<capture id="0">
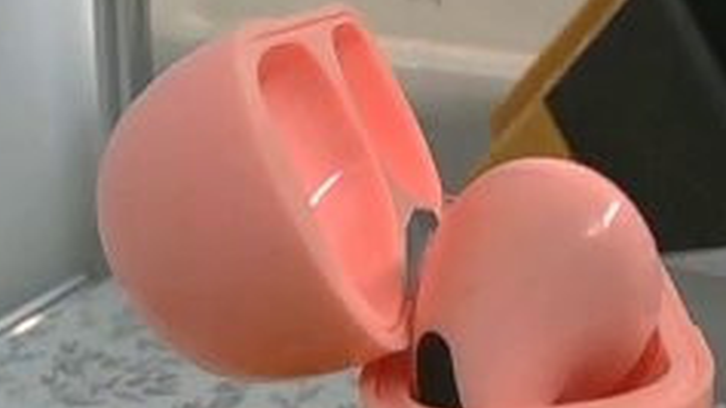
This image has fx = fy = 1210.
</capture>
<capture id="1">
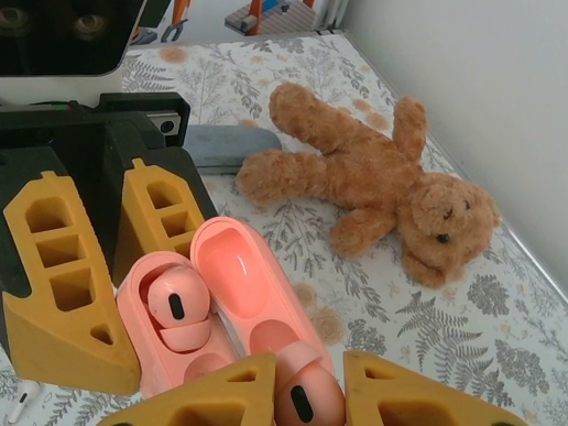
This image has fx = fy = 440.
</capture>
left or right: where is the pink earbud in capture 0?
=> right
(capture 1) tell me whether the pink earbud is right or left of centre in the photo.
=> left
